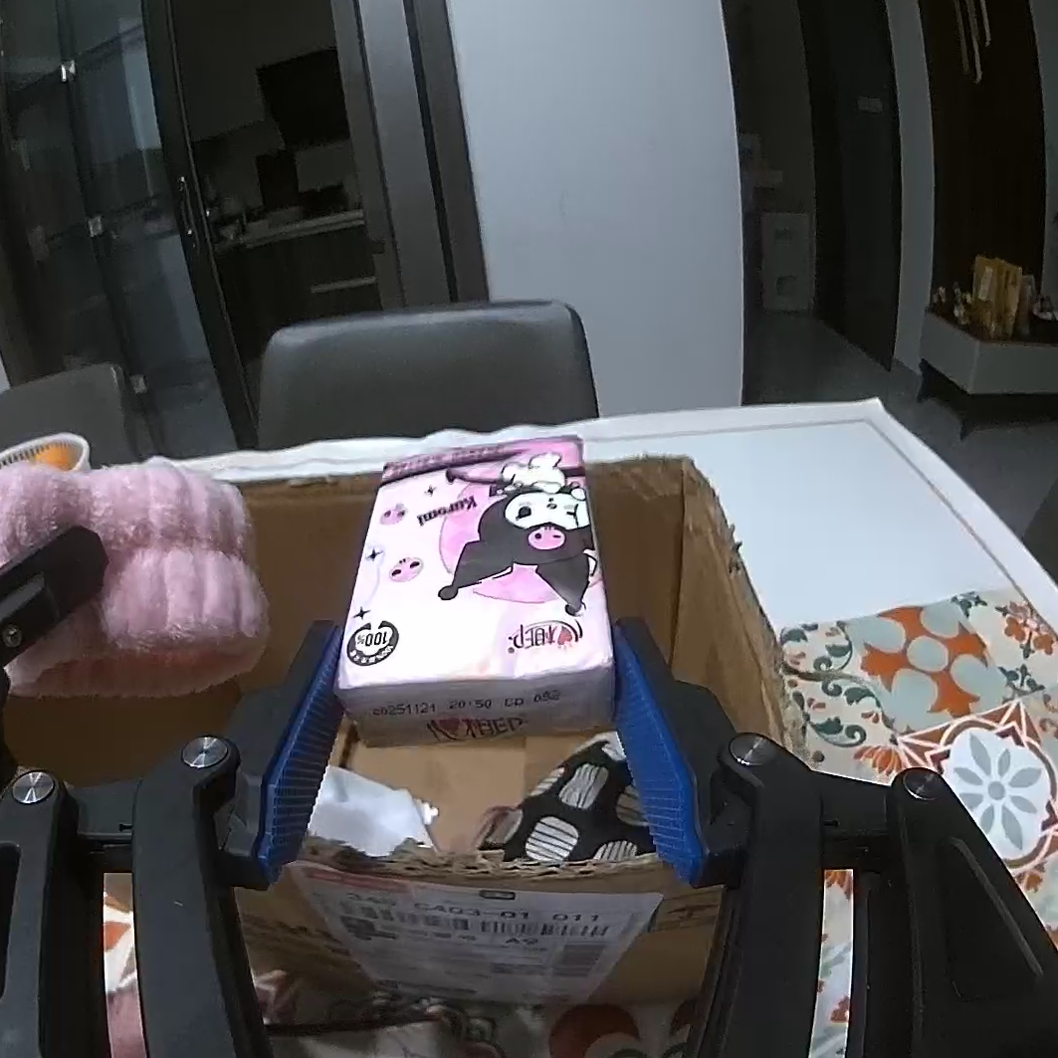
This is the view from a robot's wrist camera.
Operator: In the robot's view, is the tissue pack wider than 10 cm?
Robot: No
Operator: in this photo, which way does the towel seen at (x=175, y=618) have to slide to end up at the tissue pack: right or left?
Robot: right
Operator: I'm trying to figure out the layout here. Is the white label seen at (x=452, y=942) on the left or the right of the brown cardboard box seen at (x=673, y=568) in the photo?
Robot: left
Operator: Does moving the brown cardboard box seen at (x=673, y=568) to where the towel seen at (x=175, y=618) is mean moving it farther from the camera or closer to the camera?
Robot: closer
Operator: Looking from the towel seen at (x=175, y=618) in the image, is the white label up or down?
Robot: down
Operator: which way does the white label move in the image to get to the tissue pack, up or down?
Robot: up
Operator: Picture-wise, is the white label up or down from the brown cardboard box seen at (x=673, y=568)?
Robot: down
